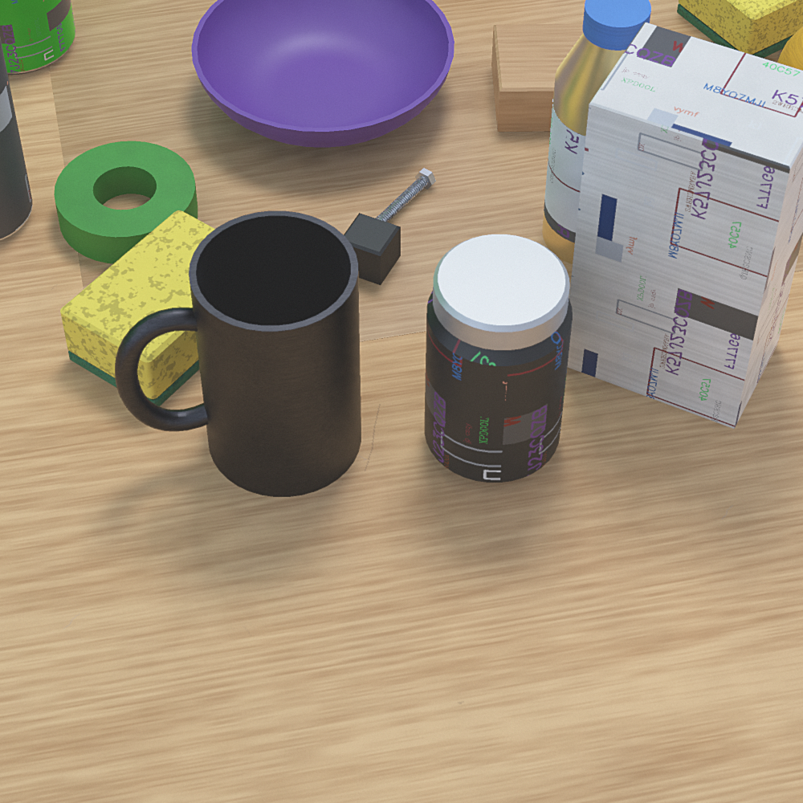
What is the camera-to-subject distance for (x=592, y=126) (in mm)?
779

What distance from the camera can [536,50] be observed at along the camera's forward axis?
1.001m

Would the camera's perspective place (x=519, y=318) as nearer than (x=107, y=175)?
Yes

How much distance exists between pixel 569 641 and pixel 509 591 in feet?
0.117

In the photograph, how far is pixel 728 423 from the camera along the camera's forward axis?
86.8 centimetres

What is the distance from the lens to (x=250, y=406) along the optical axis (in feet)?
2.618

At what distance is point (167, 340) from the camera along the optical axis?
857 millimetres

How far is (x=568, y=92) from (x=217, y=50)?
23.5 centimetres

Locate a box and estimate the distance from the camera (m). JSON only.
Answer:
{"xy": [687, 222], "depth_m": 0.792}

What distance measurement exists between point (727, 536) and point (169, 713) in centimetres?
25.5

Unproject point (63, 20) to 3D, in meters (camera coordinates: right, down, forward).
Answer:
(-0.184, -0.208, 1.025)

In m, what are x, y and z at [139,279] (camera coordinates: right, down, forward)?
(-0.123, -0.057, 0.882)

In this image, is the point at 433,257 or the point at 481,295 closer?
the point at 481,295

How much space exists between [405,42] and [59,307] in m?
0.254

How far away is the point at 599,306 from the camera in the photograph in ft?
2.799

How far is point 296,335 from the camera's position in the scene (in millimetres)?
764

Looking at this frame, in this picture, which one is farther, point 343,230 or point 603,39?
point 343,230

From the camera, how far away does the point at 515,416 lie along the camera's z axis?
0.807 metres
